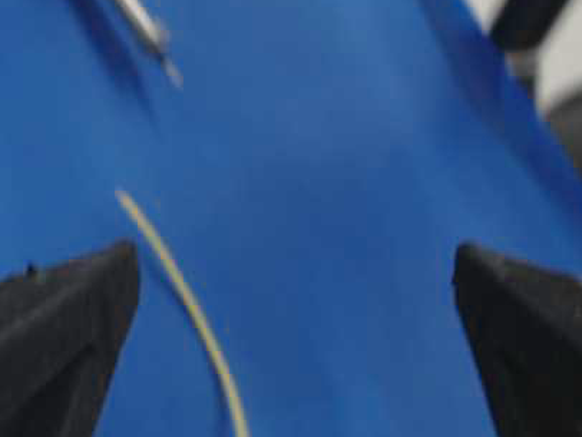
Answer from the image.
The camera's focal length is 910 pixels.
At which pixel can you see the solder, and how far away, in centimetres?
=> (218,358), 29.6 centimetres
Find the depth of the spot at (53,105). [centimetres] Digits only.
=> 34.9
